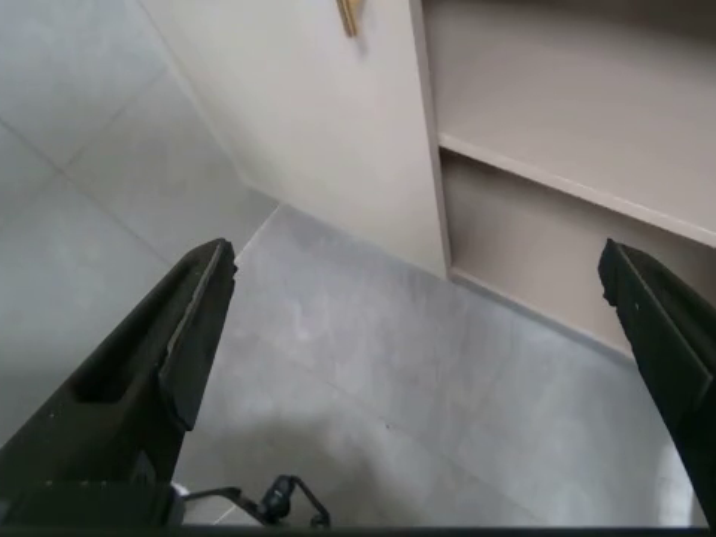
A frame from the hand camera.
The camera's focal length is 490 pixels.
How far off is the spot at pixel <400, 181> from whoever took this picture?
About 56.8 centimetres.
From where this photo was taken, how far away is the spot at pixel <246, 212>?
About 93.2 centimetres.
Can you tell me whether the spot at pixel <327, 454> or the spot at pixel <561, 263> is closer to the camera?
The spot at pixel <561, 263>.
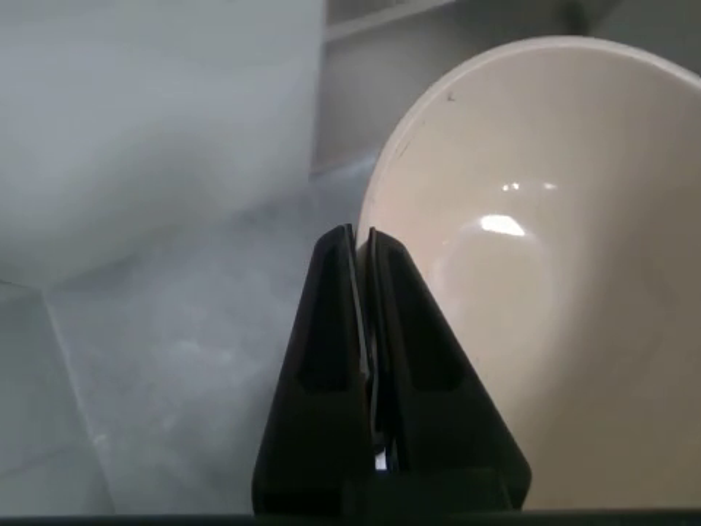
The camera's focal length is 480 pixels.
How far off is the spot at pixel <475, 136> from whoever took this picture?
About 15.5 centimetres.
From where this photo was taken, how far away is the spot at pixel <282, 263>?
About 71.4 centimetres.
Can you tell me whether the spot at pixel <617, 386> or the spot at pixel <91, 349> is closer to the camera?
The spot at pixel <617, 386>.
